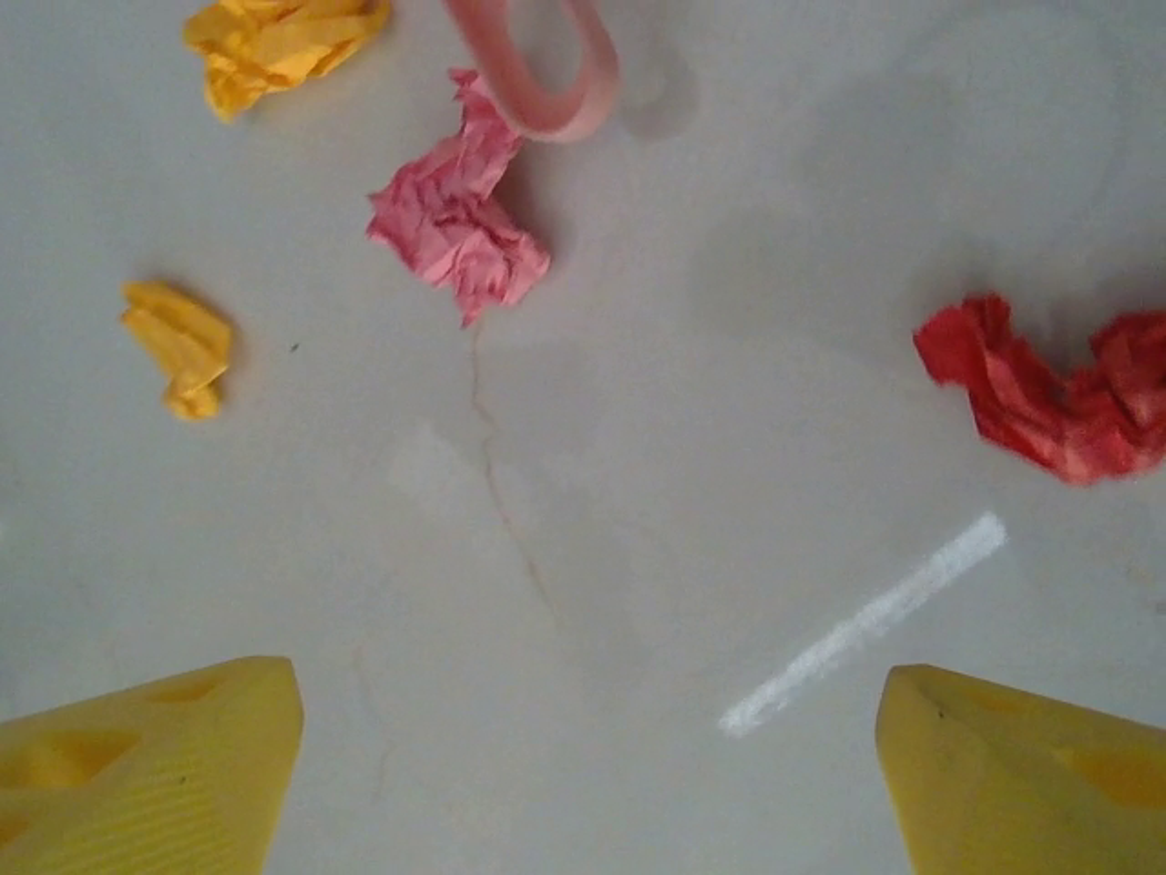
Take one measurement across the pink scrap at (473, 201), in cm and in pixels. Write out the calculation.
Actual span ≈ 4.3 cm
Edges: (424, 155), (545, 269)
Span in the image = sqrt((545 - 424)^2 + (269 - 155)^2) = 166 px
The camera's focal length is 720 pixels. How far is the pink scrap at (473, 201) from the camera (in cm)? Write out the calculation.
Depth = focal length * actual span / span in the image = 720 * 4.3 / 166 = 18.7 cm
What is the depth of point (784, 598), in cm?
21.7
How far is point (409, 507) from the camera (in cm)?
25.7
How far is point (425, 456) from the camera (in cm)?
24.5
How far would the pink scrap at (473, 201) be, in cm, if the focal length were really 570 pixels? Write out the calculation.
Depth = focal length * actual span / span in the image = 570 * 4.3 / 166 = 14.8 cm
